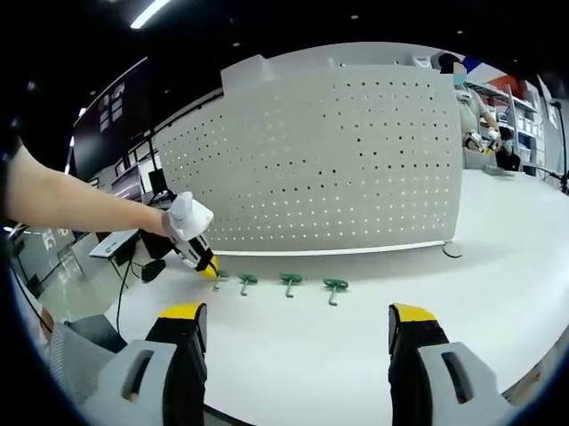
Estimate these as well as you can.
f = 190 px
How far apart are the pegboard located at x=339, y=152 and pixel x=258, y=72 in real space, point to point?
Answer:
287.8 cm
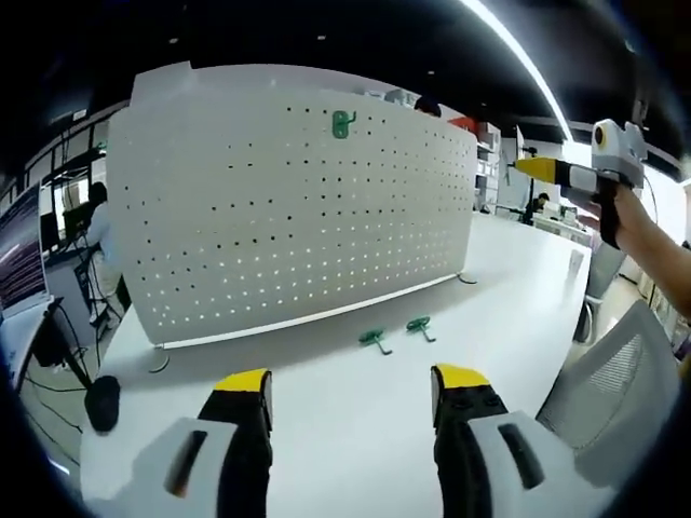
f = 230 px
How far apart are the tabletop located at x=325, y=431 and pixel x=262, y=360 in real space, point to point?
Answer:
14.0 cm
